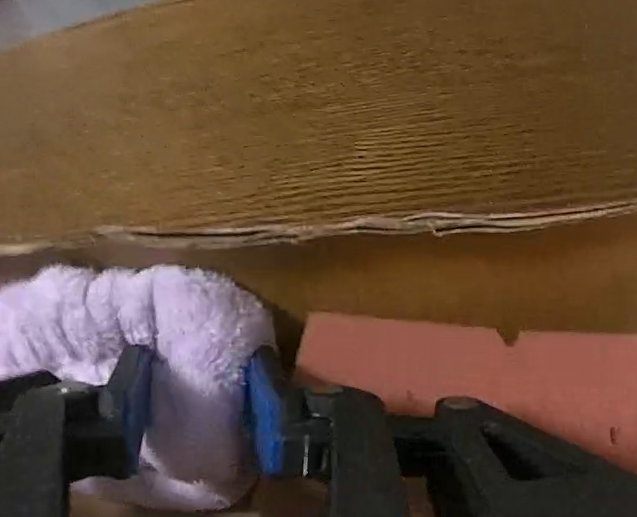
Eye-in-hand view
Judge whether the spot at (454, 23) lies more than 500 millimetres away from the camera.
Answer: no
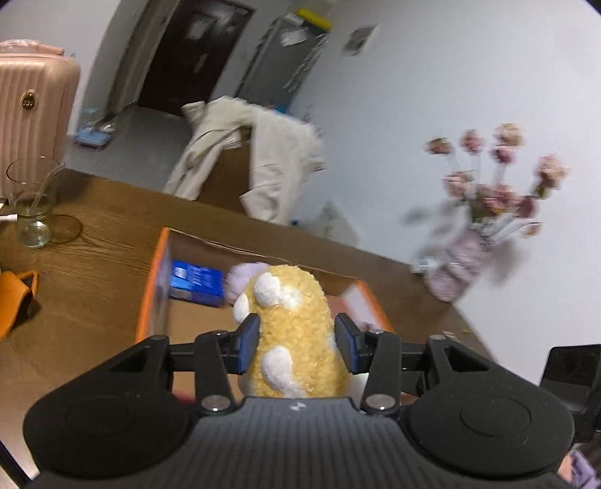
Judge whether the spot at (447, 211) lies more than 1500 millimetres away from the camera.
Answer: no
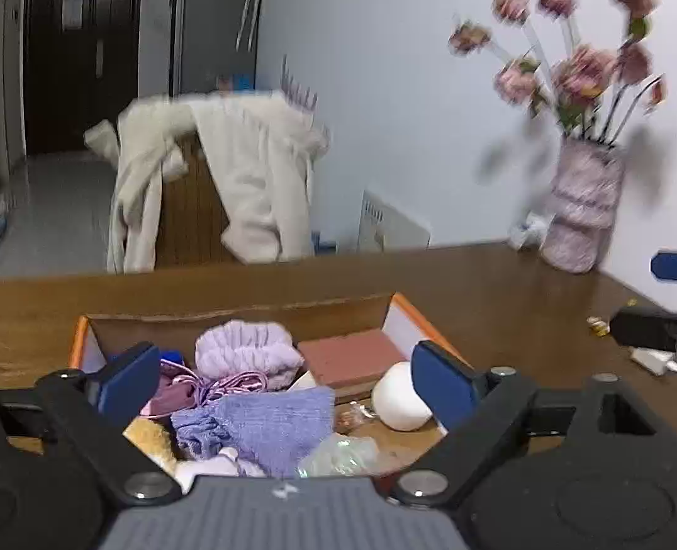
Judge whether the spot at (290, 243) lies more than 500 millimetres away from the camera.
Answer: yes
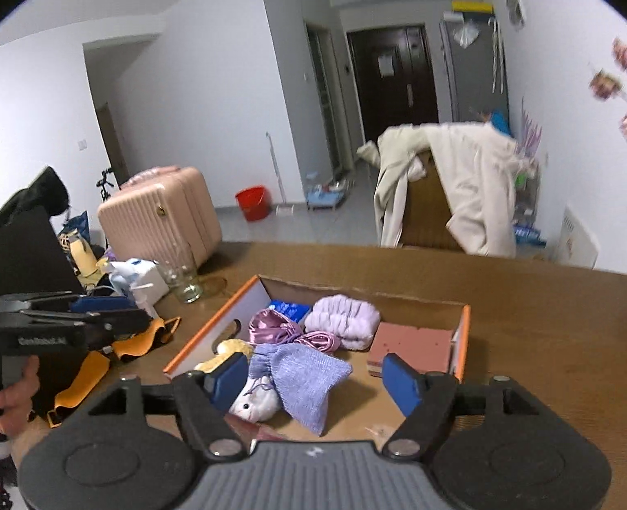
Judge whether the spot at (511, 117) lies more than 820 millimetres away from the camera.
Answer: yes
